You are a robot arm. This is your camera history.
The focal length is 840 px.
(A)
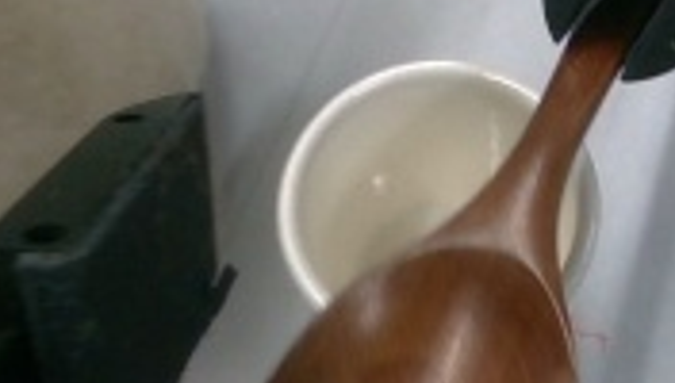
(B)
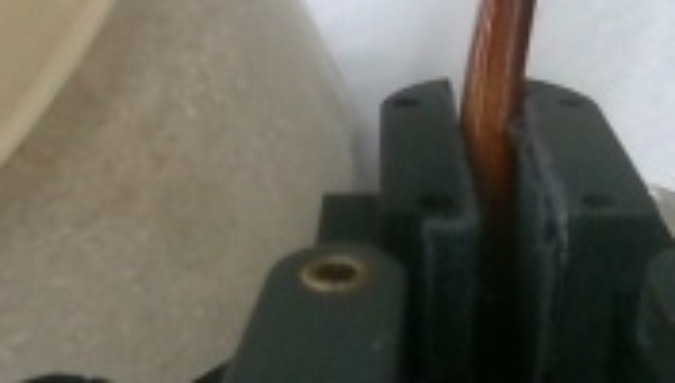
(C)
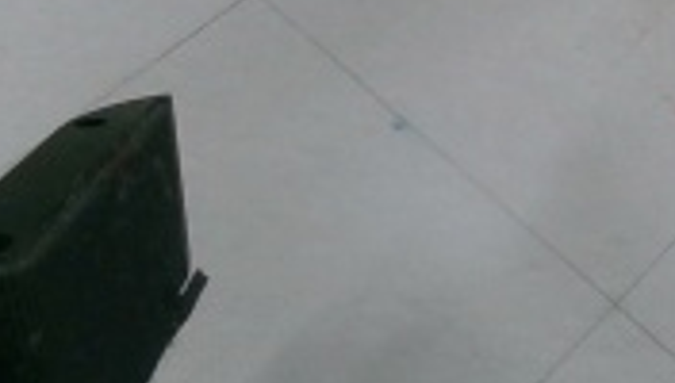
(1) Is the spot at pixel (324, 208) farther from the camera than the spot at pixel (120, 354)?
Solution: yes
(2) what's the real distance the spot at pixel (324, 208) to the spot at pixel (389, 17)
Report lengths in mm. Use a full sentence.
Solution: Between the spot at pixel (324, 208) and the spot at pixel (389, 17), the distance is 44mm.
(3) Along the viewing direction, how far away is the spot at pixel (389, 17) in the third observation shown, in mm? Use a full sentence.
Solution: Seen from the camera, the spot at pixel (389, 17) in the third observation shown lies at a depth of 165mm.
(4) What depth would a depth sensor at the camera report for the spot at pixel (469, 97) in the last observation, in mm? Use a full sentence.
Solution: The z-distance from the camera to the spot at pixel (469, 97) in the last observation is 155mm.
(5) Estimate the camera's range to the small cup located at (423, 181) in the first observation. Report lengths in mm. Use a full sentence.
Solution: The camera sees the small cup located at (423, 181) in the first observation at a depth of 191mm.
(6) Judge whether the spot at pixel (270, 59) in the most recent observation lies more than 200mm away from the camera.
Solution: no
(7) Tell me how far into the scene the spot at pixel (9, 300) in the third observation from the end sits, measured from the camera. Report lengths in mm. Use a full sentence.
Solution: The distance from the camera to the spot at pixel (9, 300) in the third observation from the end is 80mm.
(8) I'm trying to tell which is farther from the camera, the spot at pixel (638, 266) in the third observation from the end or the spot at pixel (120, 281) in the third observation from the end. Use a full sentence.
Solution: Of the spot at pixel (638, 266) in the third observation from the end and the spot at pixel (120, 281) in the third observation from the end, the one with the larger depth is the spot at pixel (638, 266) in the third observation from the end.
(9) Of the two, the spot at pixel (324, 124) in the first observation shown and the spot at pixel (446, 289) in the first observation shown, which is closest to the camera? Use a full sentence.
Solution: Of the spot at pixel (324, 124) in the first observation shown and the spot at pixel (446, 289) in the first observation shown, the one in front from the camera's view is the spot at pixel (446, 289) in the first observation shown.
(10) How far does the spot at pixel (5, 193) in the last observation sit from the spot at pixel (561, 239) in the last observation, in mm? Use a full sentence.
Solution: The 3D distance between the spot at pixel (561, 239) in the last observation and the spot at pixel (5, 193) in the last observation comes to 90mm.
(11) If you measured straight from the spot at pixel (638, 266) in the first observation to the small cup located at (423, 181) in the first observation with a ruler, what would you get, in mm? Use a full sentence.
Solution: The Euclidean distance from the spot at pixel (638, 266) in the first observation to the small cup located at (423, 181) in the first observation measures 73mm.
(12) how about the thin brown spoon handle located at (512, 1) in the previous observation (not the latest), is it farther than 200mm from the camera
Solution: no
